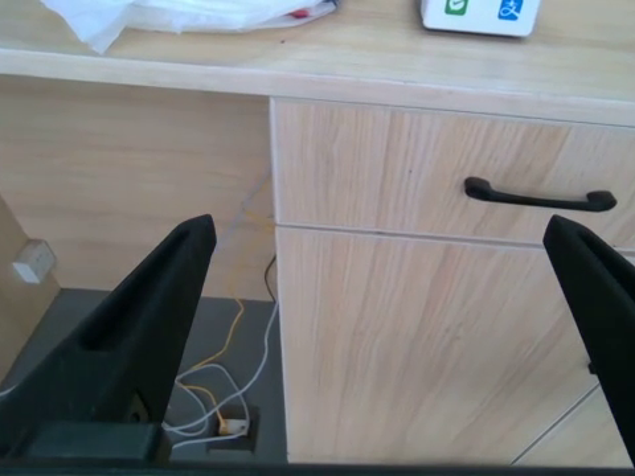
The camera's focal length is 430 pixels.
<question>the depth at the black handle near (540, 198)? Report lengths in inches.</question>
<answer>I'd say 13.6 in.</answer>
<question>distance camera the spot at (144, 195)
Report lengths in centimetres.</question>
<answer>110.2 cm, roughly.</answer>
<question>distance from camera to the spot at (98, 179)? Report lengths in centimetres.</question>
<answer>The camera is 107.9 cm from the spot at (98, 179).</answer>
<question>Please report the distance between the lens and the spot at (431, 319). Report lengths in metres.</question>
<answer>0.499 m or so.</answer>
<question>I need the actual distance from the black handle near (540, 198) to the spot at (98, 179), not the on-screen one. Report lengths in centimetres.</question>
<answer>Around 100.8 cm.</answer>
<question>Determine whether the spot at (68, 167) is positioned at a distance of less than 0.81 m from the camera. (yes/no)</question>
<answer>No.</answer>
